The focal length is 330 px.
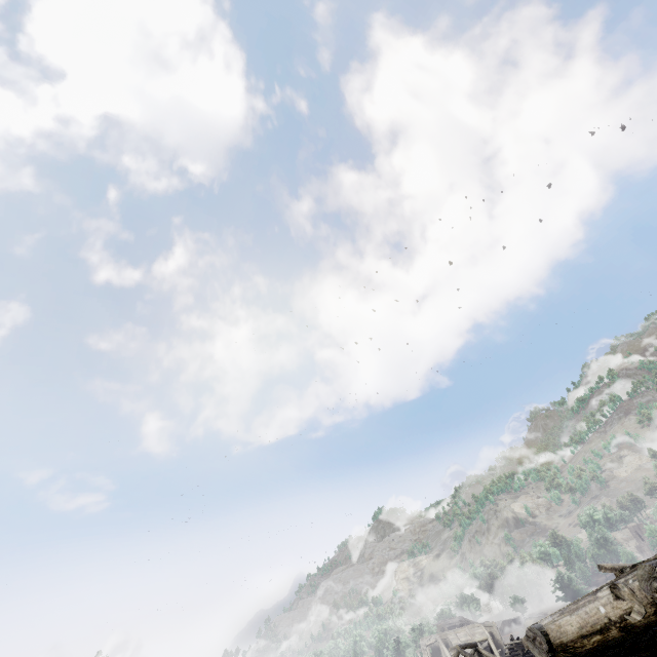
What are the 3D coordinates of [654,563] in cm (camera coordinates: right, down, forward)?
(325, 234, 327)

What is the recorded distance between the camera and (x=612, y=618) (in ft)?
11.8

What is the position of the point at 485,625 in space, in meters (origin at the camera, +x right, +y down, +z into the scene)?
(24.81, 47.10, 52.06)

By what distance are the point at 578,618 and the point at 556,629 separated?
0.37 m

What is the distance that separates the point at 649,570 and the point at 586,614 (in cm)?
112

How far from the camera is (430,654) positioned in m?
50.3

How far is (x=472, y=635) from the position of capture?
49.9 meters

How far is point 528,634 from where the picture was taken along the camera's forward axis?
13.9 ft

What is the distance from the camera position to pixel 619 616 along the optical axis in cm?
355

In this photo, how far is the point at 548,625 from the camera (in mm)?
4160

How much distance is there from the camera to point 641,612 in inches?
134

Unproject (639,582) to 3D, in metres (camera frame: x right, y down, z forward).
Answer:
(3.11, 2.55, 3.29)

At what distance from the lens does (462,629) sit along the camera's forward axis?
2039 inches

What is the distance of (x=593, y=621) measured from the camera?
3730 millimetres
